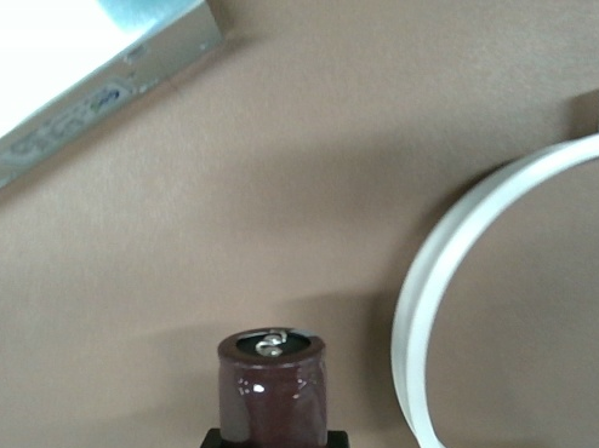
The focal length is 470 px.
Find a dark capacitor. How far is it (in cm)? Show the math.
Pixel: (273, 442)
Edges: (222, 444), (327, 442)
Apparent size = sqrt((327 - 222)^2 + (444 - 442)^2) = 105 px
True size: about 2.9 cm
Distance = focal length * true size / apparent size = 470 * 2.9 / 105 = 13.0 cm
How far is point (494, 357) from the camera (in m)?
0.198
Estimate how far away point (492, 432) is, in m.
0.207
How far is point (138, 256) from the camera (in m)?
0.183
